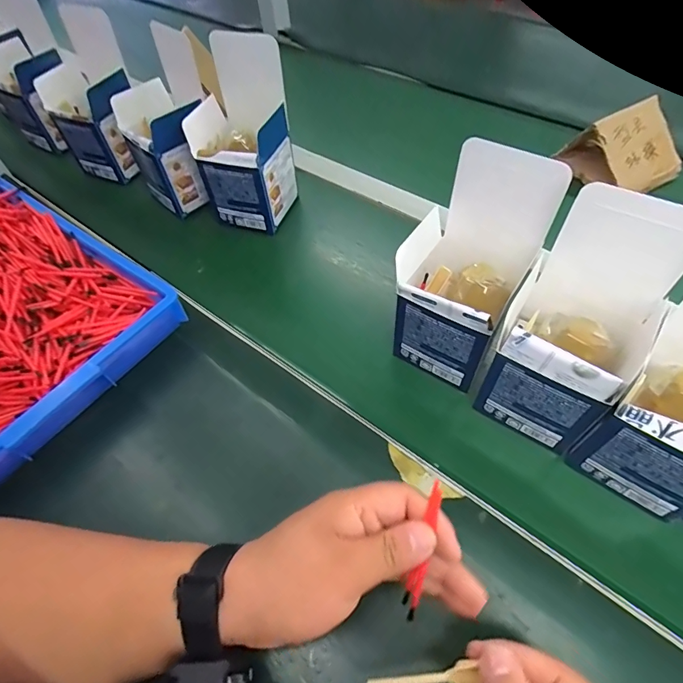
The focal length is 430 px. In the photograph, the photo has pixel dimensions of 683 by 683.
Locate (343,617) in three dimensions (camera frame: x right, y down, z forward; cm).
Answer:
(0.1, 16.0, 24.9)

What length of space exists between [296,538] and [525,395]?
20.0 centimetres

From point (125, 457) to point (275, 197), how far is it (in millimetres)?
336

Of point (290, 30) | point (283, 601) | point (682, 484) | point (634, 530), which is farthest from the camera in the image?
point (290, 30)

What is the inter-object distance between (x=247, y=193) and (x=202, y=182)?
0.093m

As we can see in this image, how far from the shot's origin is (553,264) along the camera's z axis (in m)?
0.332

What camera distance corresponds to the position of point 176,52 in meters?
0.561

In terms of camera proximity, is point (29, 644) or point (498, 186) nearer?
point (29, 644)

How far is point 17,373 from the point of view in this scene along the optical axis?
0.394 meters

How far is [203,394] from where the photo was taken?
1.322 feet

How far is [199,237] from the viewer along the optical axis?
580 mm

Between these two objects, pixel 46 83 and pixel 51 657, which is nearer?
pixel 51 657

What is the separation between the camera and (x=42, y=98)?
2.084 ft

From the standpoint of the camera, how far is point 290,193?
55.7 centimetres

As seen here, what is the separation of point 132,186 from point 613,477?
2.287 ft

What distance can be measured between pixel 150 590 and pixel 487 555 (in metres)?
0.231

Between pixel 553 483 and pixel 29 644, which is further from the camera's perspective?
pixel 553 483

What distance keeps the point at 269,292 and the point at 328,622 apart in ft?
1.412

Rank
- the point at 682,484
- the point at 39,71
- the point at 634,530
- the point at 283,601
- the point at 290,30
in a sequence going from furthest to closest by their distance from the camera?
1. the point at 290,30
2. the point at 39,71
3. the point at 634,530
4. the point at 682,484
5. the point at 283,601

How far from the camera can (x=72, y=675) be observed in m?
0.241

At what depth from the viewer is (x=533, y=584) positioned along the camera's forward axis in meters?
0.304

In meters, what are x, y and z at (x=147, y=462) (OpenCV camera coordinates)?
(-0.168, 0.105, 0.371)

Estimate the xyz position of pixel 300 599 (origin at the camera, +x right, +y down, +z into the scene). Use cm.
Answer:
(-2.3, 14.2, 23.7)
